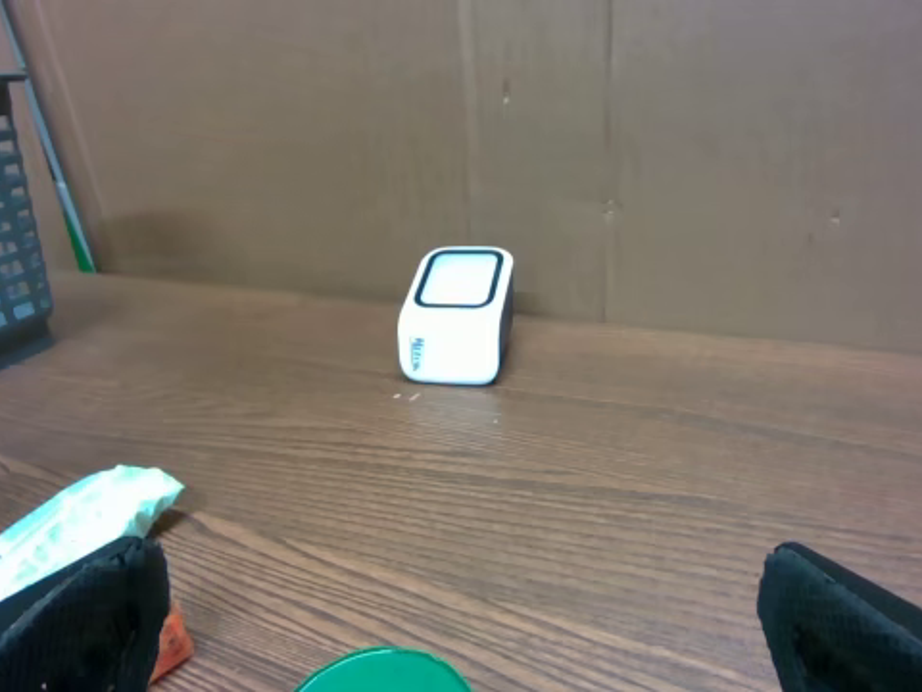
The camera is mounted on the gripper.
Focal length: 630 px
Tell the distance of the fingers tips to the teal packet @ <110, 508>.
Around 35.6 centimeters.

